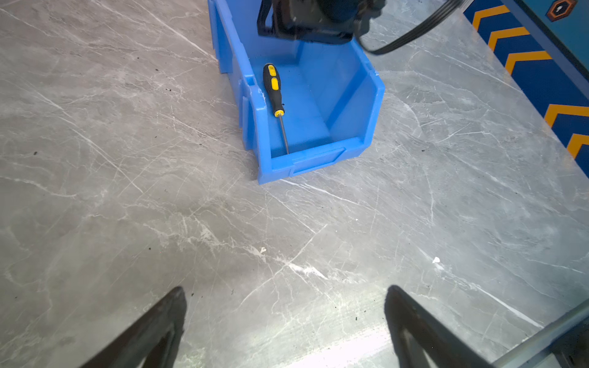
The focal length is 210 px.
Say the depth of the bin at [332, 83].
A) 30cm
B) 59cm
A
Looking at this frame, should the TCP go left to align with the bin?
A) No
B) Yes
A
Going 50cm along the direction the fingers point: short of the black-and-yellow handle still?
A) No
B) Yes
A
Horizontal and vertical move so the jaws point at the black-and-yellow handle?
A) left: 2cm / down: 7cm
B) left: 2cm / up: 7cm
B
